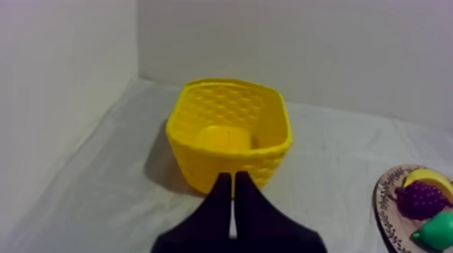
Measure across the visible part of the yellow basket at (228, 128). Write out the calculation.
Actual size ≈ 18.7 cm
Opposite edges: (169, 140), (290, 126)
Size in pixels = √((290 - 169)² + (140 - 126)²) = 122 px
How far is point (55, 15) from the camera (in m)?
0.34
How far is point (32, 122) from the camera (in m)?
0.34
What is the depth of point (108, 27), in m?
0.52
